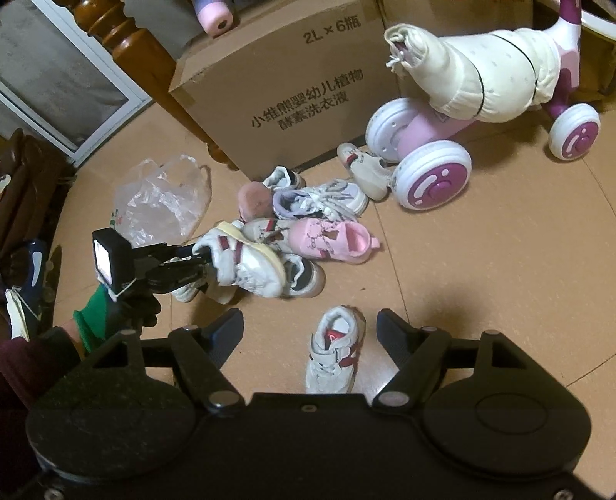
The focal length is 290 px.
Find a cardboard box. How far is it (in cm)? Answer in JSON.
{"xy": [293, 89], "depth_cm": 42.2}
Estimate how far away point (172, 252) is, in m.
0.430
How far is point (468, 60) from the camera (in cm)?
24.1
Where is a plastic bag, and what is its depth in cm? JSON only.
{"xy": [162, 200], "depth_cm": 62.6}
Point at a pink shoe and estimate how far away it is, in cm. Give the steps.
Position in the image: (331, 240)
Edges: (285, 234), (380, 245)
Span in pixels = √((380 - 285)² + (245 - 234)²) = 96 px
Real span ≈ 15.0 cm
Depth = focal length · real span / span in pixels = 290 · 15.0 / 96 = 45.3 cm
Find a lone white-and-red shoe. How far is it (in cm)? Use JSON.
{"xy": [335, 350], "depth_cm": 38.0}
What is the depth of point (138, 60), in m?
0.360
